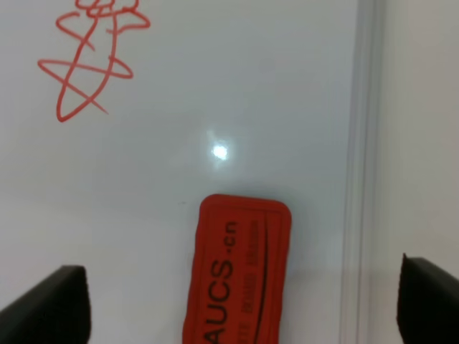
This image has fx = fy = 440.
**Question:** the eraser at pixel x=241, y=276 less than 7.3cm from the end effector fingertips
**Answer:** no

